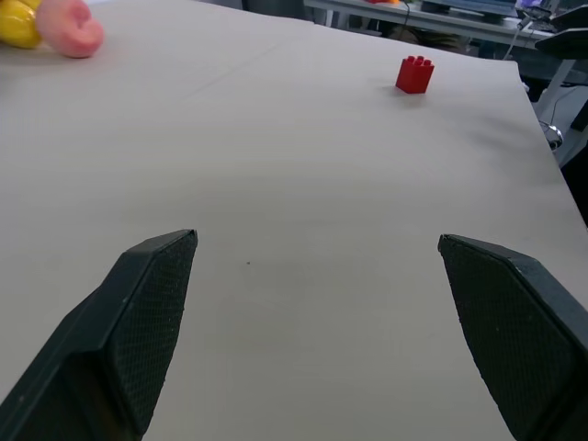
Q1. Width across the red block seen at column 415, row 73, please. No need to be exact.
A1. 42 mm.

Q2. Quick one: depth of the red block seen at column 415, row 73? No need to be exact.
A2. 475 mm.

